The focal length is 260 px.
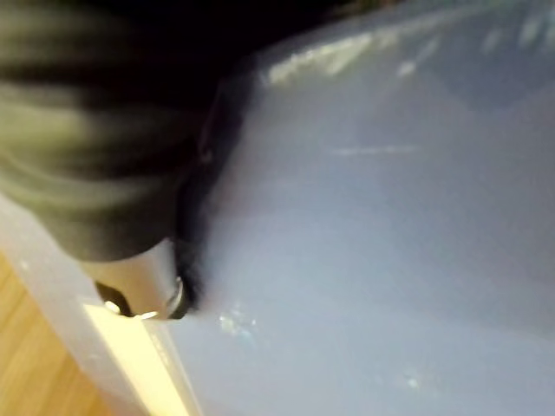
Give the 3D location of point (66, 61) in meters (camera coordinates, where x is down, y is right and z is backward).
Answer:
(-0.043, -0.056, -0.071)

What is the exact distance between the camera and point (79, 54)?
7.1cm

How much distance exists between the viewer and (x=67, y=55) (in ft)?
0.230

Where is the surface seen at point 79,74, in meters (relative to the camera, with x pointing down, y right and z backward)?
(-0.041, -0.054, -0.074)

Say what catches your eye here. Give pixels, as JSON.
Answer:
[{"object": "pale blue folder", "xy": [373, 225]}]

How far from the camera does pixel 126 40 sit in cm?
6.9

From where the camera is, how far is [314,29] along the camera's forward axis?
6.3 cm

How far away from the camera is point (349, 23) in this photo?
0.061 metres

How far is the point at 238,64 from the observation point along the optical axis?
7.5cm

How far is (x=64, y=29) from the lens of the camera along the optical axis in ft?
0.273

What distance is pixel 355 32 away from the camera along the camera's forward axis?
0.210 feet
